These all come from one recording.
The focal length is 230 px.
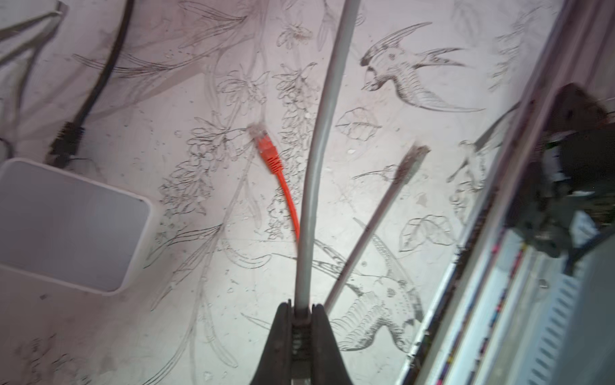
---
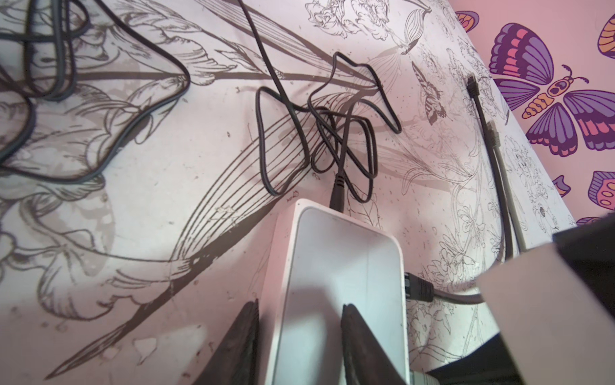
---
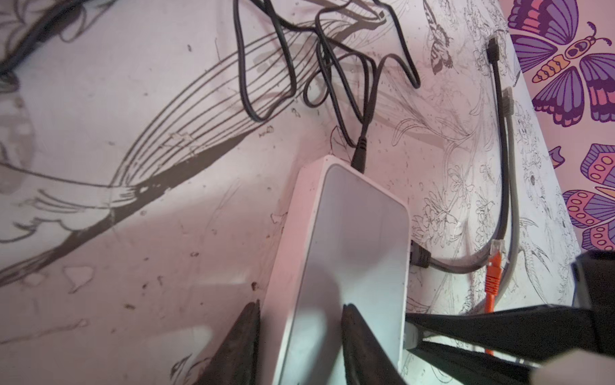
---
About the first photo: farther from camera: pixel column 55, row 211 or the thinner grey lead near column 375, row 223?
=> thinner grey lead near column 375, row 223
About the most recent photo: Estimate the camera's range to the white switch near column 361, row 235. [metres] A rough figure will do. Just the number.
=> 0.11
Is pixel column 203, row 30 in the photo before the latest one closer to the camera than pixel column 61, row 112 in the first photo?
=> yes
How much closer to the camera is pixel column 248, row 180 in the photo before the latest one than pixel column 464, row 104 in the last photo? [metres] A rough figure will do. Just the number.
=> 0.15
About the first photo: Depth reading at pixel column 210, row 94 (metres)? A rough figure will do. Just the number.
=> 0.21
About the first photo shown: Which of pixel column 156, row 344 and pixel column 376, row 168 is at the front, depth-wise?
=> pixel column 156, row 344
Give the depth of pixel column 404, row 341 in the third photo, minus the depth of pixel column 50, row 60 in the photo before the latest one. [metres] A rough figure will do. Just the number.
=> 0.04
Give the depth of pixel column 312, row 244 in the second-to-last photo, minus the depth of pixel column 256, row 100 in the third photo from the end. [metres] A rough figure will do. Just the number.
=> -0.12
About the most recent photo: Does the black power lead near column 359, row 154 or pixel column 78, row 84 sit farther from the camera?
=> black power lead near column 359, row 154
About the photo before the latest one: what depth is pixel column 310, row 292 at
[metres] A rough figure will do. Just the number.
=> 0.09
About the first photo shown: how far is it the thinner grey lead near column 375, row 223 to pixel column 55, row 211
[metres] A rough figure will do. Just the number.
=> 0.26
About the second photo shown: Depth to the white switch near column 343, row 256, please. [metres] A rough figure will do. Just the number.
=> 0.10
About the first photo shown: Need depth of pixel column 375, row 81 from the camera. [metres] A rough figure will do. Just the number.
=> 0.25
